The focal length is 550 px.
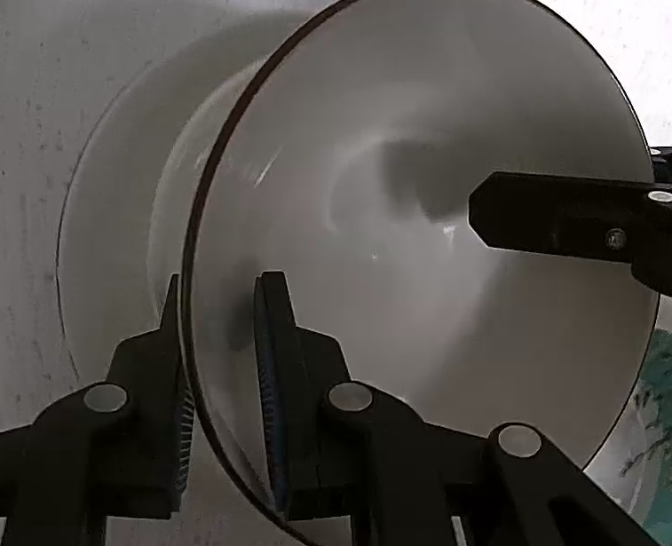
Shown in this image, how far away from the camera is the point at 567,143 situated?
0.472 feet

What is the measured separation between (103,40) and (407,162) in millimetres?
132

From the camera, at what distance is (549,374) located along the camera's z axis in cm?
15.7

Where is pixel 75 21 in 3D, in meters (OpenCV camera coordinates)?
(-0.102, -0.098, 0.184)

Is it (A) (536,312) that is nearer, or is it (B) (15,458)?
(B) (15,458)

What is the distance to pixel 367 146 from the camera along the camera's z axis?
14.7 cm

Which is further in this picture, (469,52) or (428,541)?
(469,52)

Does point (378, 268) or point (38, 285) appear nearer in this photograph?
point (378, 268)

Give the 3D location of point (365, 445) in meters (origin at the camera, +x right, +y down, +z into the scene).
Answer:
(0.005, 0.025, 0.078)

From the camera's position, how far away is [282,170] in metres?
0.139

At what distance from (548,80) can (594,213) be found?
0.117ft

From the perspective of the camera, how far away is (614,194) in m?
0.126

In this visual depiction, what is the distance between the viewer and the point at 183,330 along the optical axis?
9.9 cm

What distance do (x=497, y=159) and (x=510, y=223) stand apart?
21 mm

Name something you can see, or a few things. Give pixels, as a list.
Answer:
- white plate [113, 204]
- teal-patterned plate [670, 425]

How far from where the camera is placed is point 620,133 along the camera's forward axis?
137 millimetres

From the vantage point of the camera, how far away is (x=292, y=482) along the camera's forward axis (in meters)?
0.074

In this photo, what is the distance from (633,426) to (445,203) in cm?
26.6
